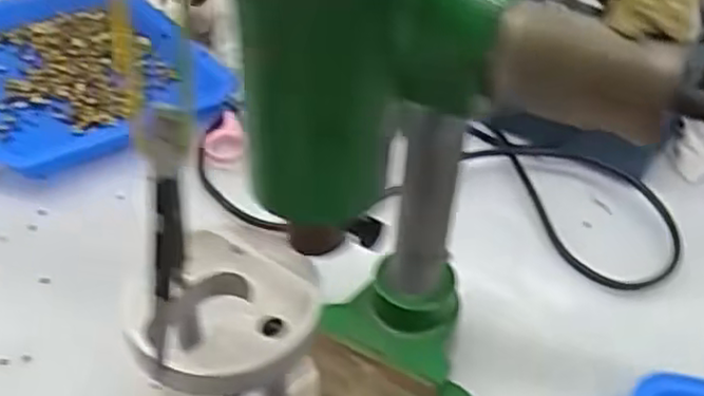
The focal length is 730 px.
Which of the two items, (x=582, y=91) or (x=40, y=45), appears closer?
(x=582, y=91)

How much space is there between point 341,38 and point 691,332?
1.044ft

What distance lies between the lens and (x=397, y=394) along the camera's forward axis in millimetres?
351

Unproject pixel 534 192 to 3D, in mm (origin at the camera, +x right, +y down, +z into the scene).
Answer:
(129, -3, 505)

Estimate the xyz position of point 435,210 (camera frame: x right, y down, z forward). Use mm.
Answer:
(40, 6, 344)

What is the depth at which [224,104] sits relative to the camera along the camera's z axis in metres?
0.557

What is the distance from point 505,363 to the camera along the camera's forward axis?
1.325 ft

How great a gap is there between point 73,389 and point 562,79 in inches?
12.23

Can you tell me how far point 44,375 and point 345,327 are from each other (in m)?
0.159

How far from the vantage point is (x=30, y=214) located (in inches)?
18.68

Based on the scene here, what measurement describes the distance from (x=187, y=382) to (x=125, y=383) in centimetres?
13.0

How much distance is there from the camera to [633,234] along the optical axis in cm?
46.2

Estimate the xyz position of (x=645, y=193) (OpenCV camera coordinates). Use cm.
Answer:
(20.1, -0.2, 48.6)

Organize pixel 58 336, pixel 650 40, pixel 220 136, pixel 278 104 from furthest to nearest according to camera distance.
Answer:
pixel 220 136
pixel 58 336
pixel 278 104
pixel 650 40

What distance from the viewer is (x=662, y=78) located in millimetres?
172

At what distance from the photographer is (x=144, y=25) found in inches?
24.80

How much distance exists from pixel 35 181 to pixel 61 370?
0.511 ft

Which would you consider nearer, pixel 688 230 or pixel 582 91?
pixel 582 91

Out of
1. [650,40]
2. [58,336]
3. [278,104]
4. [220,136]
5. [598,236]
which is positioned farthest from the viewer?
[220,136]

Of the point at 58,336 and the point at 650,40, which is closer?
the point at 650,40

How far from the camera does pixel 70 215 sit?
1.567ft

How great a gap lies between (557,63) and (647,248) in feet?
1.043

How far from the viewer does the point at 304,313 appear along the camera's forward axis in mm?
284
